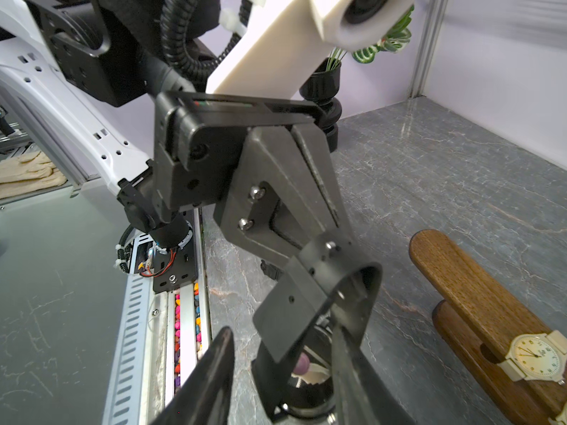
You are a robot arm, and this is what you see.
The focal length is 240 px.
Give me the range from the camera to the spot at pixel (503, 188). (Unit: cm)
45.2cm or so.
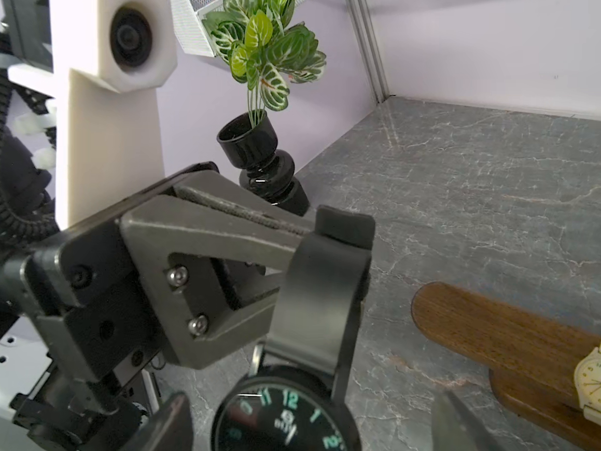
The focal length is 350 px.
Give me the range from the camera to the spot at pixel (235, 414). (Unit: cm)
9.3cm or so.
